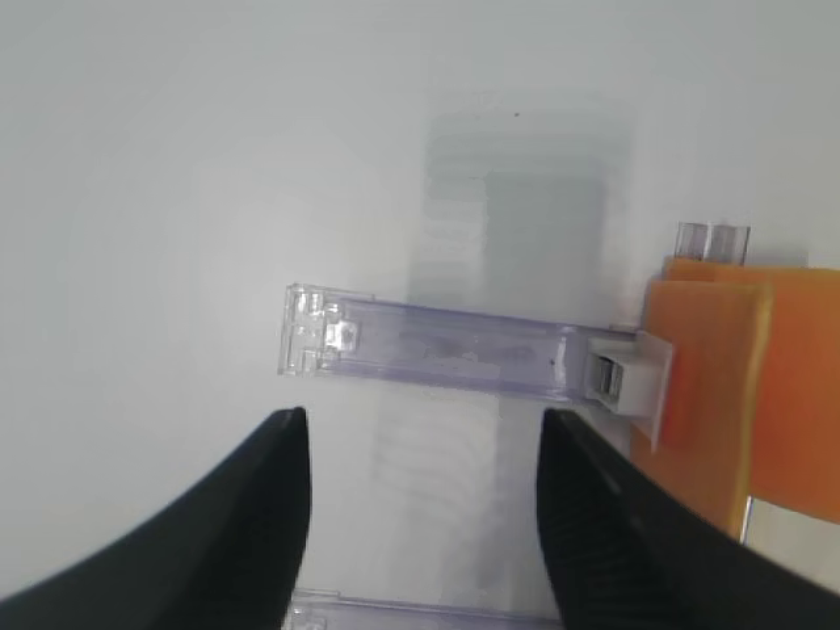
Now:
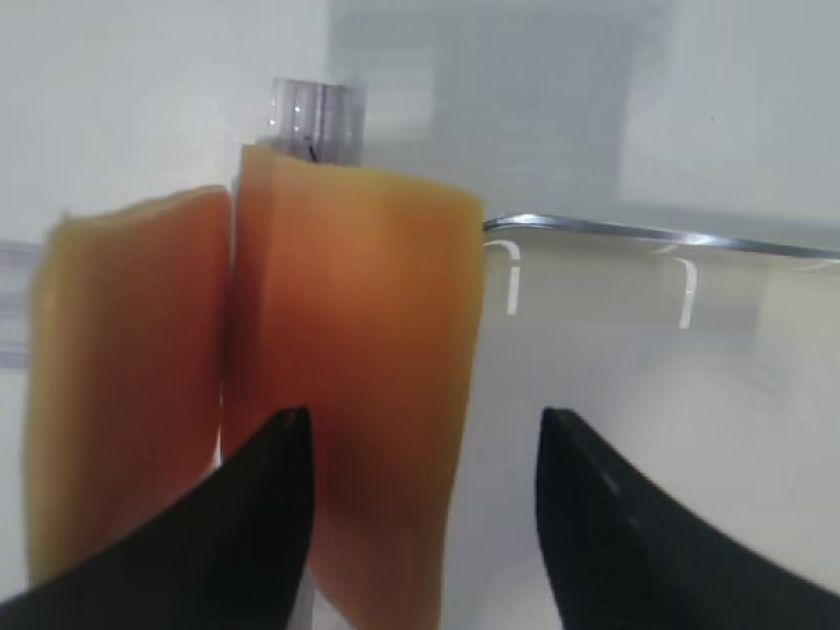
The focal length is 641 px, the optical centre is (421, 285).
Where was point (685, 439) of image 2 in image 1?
out of view
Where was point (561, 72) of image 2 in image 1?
[824, 214]
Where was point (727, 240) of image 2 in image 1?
out of view
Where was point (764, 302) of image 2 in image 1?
out of view
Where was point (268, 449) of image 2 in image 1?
on the gripper
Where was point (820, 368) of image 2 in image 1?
out of view
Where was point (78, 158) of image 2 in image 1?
[543, 266]
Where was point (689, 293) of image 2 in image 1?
out of view
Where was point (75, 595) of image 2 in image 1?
on the gripper
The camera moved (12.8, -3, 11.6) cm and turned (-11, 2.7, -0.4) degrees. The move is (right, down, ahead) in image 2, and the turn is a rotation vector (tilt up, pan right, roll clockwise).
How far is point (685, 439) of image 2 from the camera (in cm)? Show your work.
Same point in image 1: out of view, so can't triangulate
Estimated depth ≈ 19.6 cm
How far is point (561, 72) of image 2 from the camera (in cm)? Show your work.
Same point in image 1: (824, 214)
Lens distortion: small
Without the rotation = (824, 214) rotated by (11, -2.7, 0.4) degrees = (799, 92)
Disparity in x = 799 - 561 = 238 px
Pixels from centre = 799 - 421 = 378 px
Depth = (focal length · move right - pixels from centre · move ahead) / disparity = (641 · 12.8 - 378 · 11.6) / 238 = (8204.8 - 4384.8) / 238 = 3820 / 238 = 16.1 cm
